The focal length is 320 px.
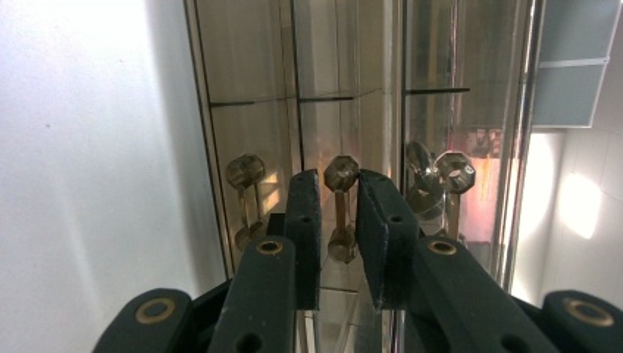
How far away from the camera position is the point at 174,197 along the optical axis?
10.5 cm

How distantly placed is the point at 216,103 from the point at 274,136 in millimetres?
20

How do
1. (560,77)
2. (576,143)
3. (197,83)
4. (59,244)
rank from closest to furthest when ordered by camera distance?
1. (59,244)
2. (197,83)
3. (560,77)
4. (576,143)

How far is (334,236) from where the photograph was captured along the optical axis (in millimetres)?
95

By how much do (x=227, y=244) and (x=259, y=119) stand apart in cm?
4.7

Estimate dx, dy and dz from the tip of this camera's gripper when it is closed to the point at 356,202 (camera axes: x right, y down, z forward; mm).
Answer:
(5, 1, -18)

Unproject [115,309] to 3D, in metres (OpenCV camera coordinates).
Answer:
(-0.053, 0.036, 0.085)

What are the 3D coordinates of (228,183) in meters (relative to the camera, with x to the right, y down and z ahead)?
(-0.025, 0.002, 0.098)

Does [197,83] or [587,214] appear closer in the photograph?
[197,83]

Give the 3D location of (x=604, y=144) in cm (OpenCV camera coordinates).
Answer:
(210.2, -22.4, 227.1)

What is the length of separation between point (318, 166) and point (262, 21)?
0.043 metres

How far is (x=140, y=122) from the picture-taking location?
0.092 metres

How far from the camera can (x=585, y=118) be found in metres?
1.532

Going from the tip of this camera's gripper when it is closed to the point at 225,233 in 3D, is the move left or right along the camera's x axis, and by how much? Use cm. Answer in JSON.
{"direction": "left", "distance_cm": 3.8}

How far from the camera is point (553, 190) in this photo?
2.516 metres

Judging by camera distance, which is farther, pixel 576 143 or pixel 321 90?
pixel 576 143

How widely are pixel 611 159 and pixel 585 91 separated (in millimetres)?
1203

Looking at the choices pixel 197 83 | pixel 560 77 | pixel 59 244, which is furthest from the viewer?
pixel 560 77

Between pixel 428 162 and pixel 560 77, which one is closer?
pixel 428 162

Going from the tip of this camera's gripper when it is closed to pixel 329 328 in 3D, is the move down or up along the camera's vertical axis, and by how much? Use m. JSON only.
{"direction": "down", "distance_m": 0.046}

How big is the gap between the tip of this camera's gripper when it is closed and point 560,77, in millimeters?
1853

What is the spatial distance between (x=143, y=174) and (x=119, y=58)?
32mm

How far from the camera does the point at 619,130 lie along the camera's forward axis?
86.40 inches

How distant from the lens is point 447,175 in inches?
3.33

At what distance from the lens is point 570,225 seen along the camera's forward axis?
8.144 ft

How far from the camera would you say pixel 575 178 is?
2426 millimetres

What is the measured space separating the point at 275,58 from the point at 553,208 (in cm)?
314.5
